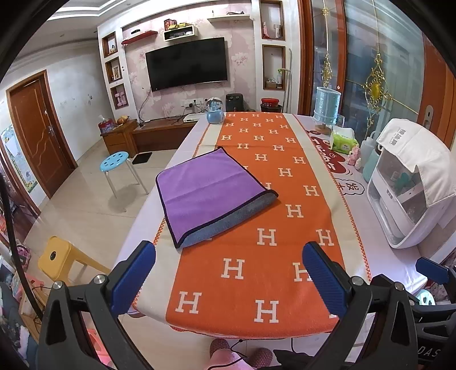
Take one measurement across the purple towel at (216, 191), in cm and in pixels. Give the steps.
Physical span: about 29.6 cm
Edge pixels: (164, 213), (254, 176)
Span in the image = sqrt((254 - 164)^2 + (213 - 176)^2) = 97 px
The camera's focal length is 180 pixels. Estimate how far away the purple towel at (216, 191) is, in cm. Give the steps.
Depth = focal length * physical span / span in the image = 180 * 29.6 / 97 = 54.9 cm
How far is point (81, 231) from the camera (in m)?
1.340
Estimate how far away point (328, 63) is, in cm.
89.8
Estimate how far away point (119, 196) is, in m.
1.698
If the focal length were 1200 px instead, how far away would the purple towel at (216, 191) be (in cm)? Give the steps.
Depth = focal length * physical span / span in the image = 1200 * 29.6 / 97 = 366.2 cm
